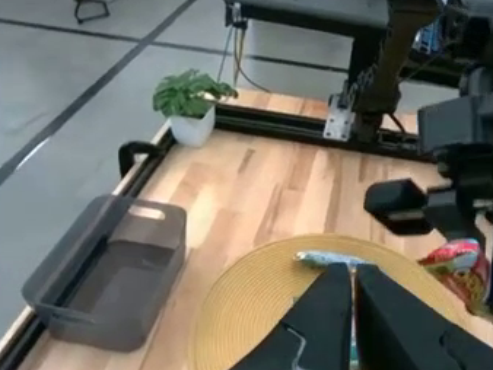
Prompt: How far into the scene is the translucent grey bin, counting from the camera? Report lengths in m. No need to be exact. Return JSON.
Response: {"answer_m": 0.61}

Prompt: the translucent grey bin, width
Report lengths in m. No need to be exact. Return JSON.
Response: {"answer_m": 0.16}

